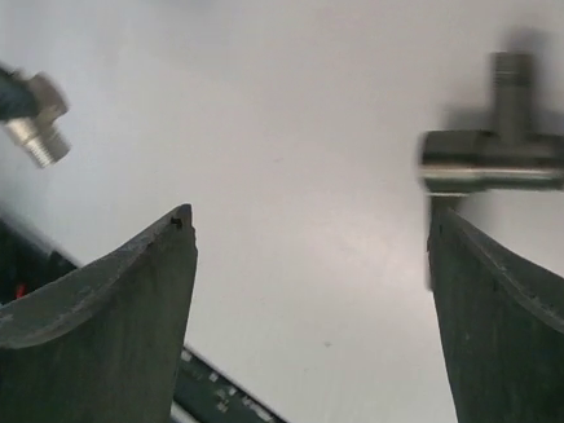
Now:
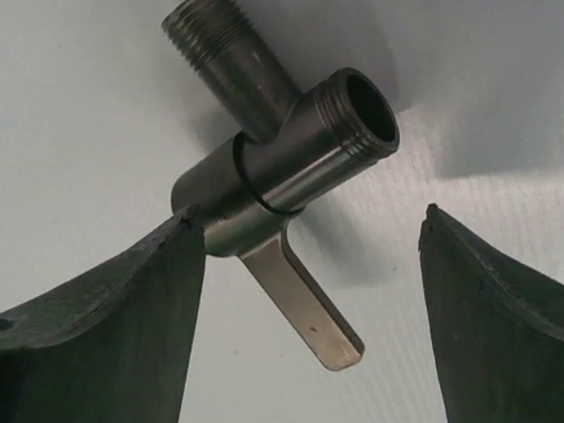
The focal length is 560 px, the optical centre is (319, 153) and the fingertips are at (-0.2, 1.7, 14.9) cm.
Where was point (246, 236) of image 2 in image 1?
[449, 184]
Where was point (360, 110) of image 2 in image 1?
out of view
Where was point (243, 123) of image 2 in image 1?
[495, 127]
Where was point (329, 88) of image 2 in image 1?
[558, 140]
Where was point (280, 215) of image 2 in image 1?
[479, 184]
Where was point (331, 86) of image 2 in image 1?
[561, 140]
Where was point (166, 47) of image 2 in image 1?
[467, 63]
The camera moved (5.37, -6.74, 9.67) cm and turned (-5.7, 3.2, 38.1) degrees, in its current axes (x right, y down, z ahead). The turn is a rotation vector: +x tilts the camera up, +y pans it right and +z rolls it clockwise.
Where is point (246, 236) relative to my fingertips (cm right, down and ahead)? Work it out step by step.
Match in image 1: (449, 184)
Lens distortion: small
Corrected for the turn = (449, 184) rotated by (5.7, -3.2, -38.1) degrees = (393, 56)
Shift in y = 56 − 236 = -180 px
Pixels from centre = 56 − 153 = -97 px
Depth = (focal length × move down − pixels from centre × move ahead) ÷ shift = (560 × (-6.74) − (-97) × 9.67) ÷ (-180) = (-3774.4 − (-937.99)) ÷ (-180) = -2836.41 ÷ (-180) = 15.8 cm
Right of the camera = (x − centre x) × depth ÷ focal length = (246 − 319) × 15.8 ÷ 560 = -2.1 cm
Down from the camera = (y − centre y) × depth ÷ focal length = (236 − 153) × 15.8 ÷ 560 = 2.3 cm
Offset = (right, down, depth) − fingertips = (-2.1, 2.3, 15.8) − (-0.2, 1.7, 14.9) = (-1.9, 0.6, 0.9) cm
Between the fingers? maybe
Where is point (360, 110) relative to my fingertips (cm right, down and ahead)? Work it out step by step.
Match in image 1: out of view, so can't triangulate
Estimated depth ≈ 13.9 cm
Right of the camera = (x − centre x) × depth ÷ focal length = (360 − 319) × 13.9 ÷ 560 = 1.0 cm
Down from the camera = (y − centre y) × depth ÷ focal length = (110 − 153) × 13.9 ÷ 560 = -1.1 cm
Offset = (right, down, depth) − fingertips = (1.0, -1.1, 13.9) − (-0.2, 1.7, 14.9) = (1.2, -2.8, -1.0) cm
Between the fingers? no
